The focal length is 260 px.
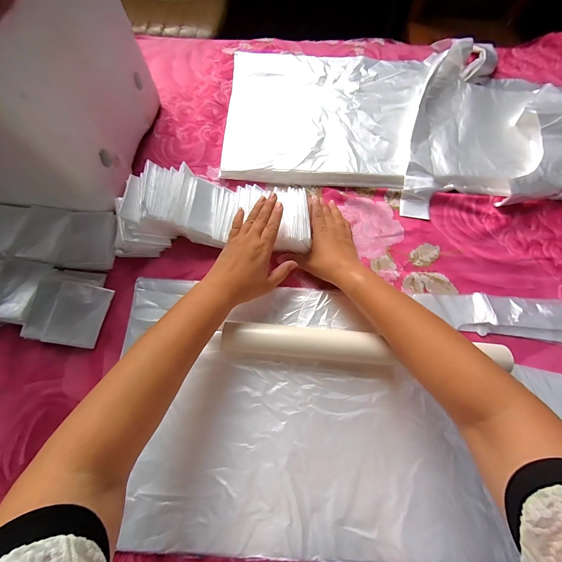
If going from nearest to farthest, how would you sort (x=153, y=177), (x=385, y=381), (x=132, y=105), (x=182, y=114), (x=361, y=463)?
1. (x=361, y=463)
2. (x=385, y=381)
3. (x=153, y=177)
4. (x=132, y=105)
5. (x=182, y=114)

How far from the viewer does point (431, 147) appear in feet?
1.538

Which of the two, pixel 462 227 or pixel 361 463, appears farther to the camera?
pixel 462 227

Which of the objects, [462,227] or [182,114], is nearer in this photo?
[462,227]

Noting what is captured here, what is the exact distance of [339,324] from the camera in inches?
14.81

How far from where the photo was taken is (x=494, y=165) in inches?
17.54

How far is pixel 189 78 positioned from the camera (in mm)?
551

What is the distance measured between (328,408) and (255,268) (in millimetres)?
202

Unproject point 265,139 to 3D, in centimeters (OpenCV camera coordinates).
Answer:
(-2.8, -25.8, 48.3)

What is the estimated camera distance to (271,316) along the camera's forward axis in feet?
1.252

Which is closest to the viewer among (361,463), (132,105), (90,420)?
(90,420)

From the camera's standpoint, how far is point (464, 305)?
0.381m

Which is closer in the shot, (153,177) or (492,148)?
(153,177)

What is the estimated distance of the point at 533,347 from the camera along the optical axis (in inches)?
14.46

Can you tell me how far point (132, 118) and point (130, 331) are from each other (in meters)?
0.352

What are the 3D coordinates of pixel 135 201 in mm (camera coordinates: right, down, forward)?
(-213, -116, 387)

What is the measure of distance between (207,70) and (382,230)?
1.638 feet

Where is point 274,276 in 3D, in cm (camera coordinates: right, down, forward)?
(-0.9, -0.5, 34.4)

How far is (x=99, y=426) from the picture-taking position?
200 mm

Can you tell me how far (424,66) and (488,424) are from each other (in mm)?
638

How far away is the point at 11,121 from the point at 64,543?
36.4cm

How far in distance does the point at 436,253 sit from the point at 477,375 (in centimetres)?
23.1

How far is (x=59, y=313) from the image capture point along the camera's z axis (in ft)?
1.173
